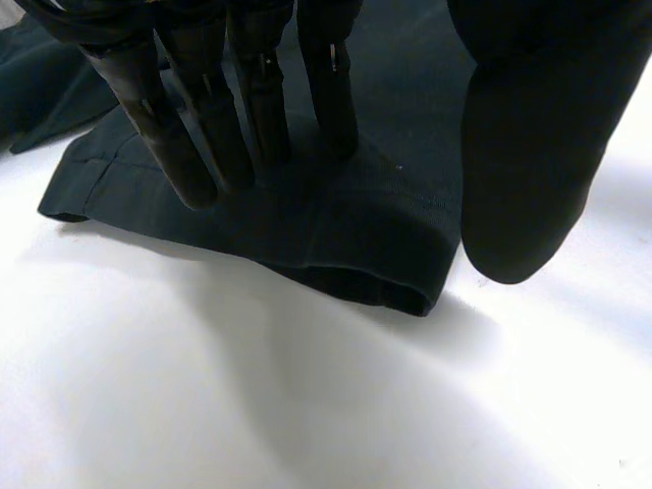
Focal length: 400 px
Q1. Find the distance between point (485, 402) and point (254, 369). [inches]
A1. I'd say 3.8 in.

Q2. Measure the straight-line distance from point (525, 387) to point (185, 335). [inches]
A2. Close to 6.0 in.

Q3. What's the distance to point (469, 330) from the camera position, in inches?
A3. Depth: 6.6 in.

